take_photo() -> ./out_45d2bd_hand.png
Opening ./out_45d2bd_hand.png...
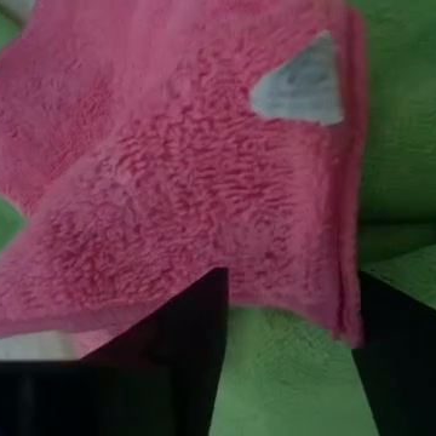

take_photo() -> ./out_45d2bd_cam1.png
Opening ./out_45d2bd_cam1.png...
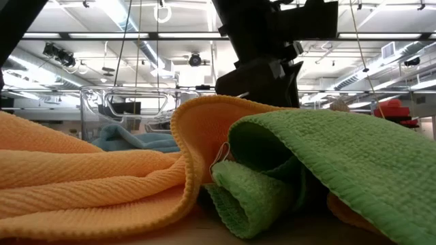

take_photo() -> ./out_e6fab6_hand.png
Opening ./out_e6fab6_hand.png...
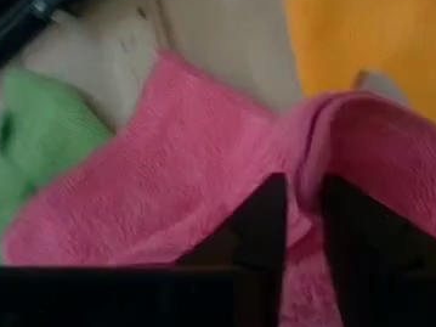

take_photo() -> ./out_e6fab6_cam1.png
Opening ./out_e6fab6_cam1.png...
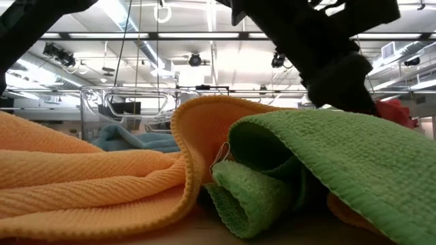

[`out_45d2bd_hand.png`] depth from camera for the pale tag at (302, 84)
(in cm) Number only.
9.6
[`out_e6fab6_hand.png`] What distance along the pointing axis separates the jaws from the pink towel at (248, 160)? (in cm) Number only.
7.1
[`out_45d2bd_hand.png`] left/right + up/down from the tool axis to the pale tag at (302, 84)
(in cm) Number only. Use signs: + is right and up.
[0.1, 5.4]
